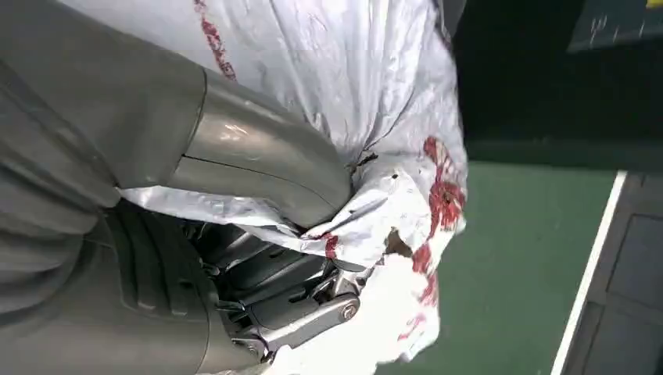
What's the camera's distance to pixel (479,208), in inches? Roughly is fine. 12 inches
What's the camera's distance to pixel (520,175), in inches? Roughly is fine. 13 inches
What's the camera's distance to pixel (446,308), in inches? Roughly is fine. 12 inches
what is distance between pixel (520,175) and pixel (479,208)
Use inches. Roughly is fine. 3 inches
